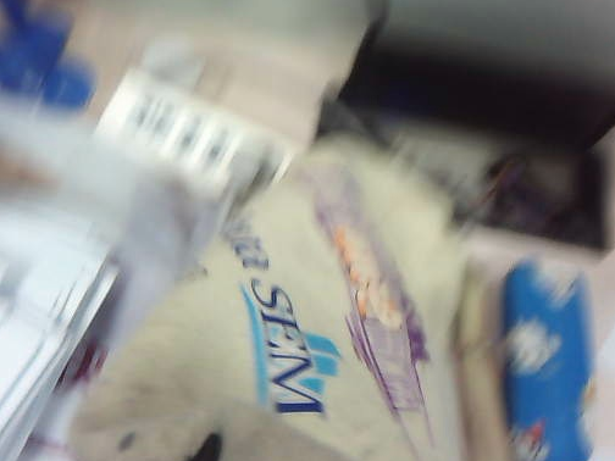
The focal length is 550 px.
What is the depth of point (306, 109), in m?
0.504
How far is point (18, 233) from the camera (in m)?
0.398
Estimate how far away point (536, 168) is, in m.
0.515
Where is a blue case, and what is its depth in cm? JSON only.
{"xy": [549, 392], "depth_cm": 40.4}
